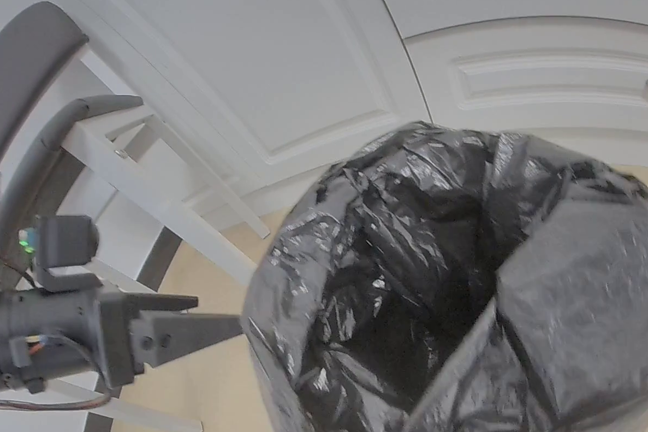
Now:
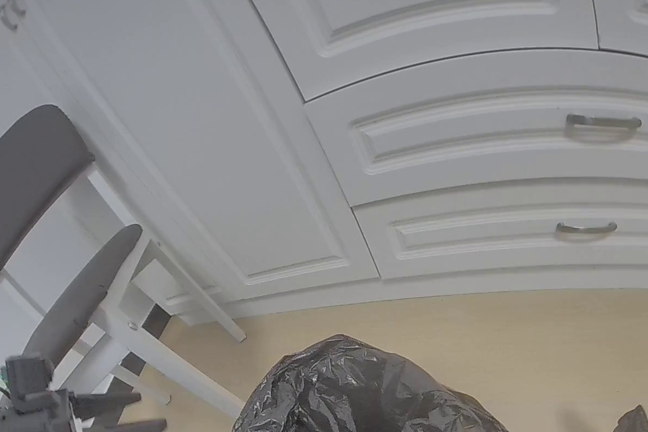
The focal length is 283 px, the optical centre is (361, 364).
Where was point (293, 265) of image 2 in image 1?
[327, 129]
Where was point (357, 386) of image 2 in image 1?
[448, 190]
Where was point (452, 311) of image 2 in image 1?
hidden
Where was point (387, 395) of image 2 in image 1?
[501, 190]
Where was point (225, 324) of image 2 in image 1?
[245, 215]
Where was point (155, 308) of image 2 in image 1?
[169, 225]
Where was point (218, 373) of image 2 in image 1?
hidden
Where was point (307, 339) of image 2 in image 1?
hidden
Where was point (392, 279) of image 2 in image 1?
hidden
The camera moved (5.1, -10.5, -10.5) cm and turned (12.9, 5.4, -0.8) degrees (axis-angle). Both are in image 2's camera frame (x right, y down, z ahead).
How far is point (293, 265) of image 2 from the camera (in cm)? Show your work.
In image 1: (327, 129)
Lens distortion: too large to triangulate
Estimated depth ≈ 61.4 cm
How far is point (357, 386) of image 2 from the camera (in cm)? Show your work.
In image 1: (448, 190)
Lens distortion: too large to triangulate
Estimated depth ≈ 31.3 cm
